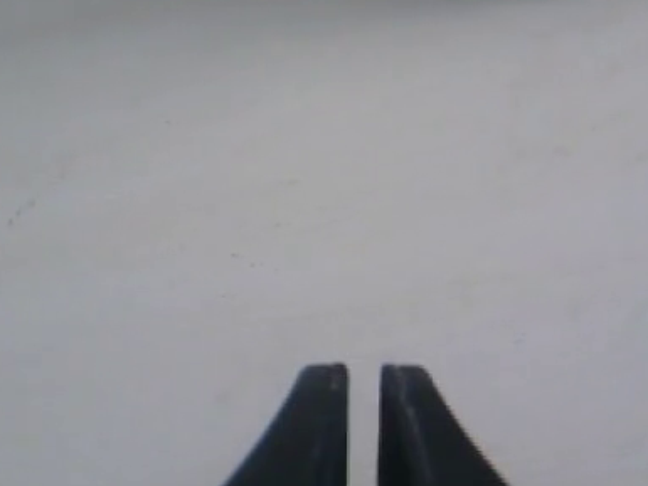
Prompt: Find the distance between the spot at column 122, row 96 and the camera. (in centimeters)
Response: Approximately 32.5 centimeters.

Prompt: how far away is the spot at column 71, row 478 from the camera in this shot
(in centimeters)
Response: Its depth is about 32.8 centimeters.

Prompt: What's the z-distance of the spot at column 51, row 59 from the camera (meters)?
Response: About 0.329 meters.

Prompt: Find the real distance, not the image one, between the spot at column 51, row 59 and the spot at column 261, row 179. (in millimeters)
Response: It comes to 96 millimeters.

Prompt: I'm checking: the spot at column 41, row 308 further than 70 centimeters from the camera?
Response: no

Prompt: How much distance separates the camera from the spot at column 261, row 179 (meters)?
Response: It's 0.317 meters away.

